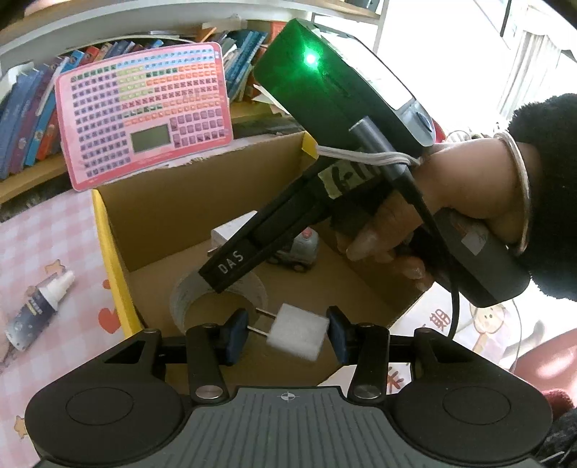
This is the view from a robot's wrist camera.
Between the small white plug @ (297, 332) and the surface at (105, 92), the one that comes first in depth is the small white plug @ (297, 332).
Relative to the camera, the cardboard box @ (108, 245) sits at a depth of 6 in.
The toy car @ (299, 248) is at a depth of 11 in.
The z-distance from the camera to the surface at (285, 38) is 3 in.
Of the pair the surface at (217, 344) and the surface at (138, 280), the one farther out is the surface at (138, 280).
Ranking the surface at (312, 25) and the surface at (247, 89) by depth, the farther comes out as the surface at (247, 89).
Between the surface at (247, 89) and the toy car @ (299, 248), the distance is 19 in.
